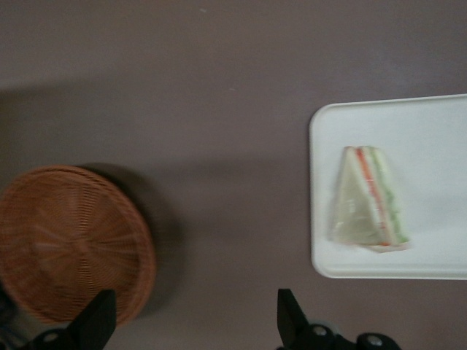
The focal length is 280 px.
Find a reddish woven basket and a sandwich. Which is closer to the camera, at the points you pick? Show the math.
Reddish woven basket: pixel (75, 238), depth ≈ 49.8 cm
Sandwich: pixel (367, 218), depth ≈ 41.9 cm
Compare the depths: 41.9 < 49.8
Closer to the camera: sandwich
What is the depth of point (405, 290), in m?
0.44
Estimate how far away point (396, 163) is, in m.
0.41
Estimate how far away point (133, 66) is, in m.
0.44
